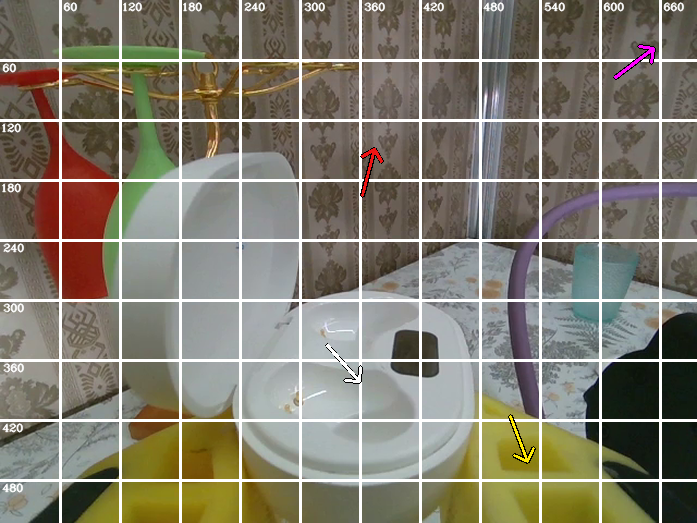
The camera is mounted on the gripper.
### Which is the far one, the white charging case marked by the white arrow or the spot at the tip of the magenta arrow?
The spot at the tip of the magenta arrow

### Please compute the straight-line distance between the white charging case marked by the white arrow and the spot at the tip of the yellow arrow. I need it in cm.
Approx. 3.0 cm

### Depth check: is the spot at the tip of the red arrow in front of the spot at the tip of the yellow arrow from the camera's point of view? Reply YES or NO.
NO

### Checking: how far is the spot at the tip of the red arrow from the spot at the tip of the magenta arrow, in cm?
Approx. 46.5 cm

